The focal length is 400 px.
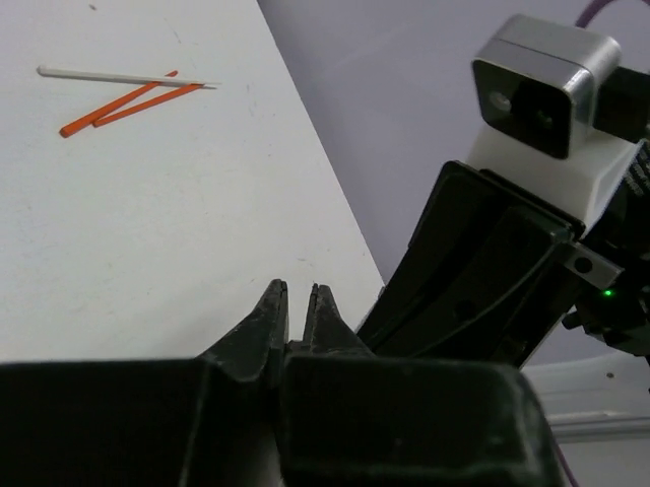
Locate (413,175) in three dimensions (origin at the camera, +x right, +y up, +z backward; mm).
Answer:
(182, 136, -750)

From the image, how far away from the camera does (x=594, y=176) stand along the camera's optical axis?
15.0 centimetres

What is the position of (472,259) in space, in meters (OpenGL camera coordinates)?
(0.063, -0.005, -0.162)

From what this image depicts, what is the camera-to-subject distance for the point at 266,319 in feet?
0.342

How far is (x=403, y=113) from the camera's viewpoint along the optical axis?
0.728 meters

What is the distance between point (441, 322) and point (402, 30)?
0.680 m

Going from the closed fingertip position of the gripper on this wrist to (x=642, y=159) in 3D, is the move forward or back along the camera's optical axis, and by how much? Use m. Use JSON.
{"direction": "forward", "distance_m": 0.035}

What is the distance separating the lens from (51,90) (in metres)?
0.328

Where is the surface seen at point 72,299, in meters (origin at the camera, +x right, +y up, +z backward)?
(-0.181, -0.039, -0.292)

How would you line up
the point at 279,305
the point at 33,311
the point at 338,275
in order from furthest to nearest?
the point at 338,275, the point at 33,311, the point at 279,305

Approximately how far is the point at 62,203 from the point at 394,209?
591 mm

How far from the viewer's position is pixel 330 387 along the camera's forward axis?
3.3 cm

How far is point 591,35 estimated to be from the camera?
0.130 metres

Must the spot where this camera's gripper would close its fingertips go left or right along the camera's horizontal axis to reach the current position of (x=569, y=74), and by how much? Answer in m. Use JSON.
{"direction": "right", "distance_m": 0.087}

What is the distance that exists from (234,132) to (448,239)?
425mm

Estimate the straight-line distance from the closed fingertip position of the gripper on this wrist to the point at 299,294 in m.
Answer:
0.388

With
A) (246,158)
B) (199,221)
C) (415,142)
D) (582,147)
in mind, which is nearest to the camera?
(582,147)

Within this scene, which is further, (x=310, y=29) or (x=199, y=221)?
(x=310, y=29)

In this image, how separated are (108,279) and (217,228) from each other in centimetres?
14.6

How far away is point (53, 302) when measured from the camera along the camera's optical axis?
280mm

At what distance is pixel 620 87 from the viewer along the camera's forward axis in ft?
0.413

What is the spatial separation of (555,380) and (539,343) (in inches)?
13.97

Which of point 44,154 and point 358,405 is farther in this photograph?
point 44,154

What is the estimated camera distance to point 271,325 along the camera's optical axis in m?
0.100

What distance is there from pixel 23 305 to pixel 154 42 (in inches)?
13.14

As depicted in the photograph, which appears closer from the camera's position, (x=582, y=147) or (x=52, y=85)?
(x=582, y=147)

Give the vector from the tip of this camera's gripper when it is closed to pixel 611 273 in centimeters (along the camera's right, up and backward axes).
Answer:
(11.7, 0.7, 0.0)
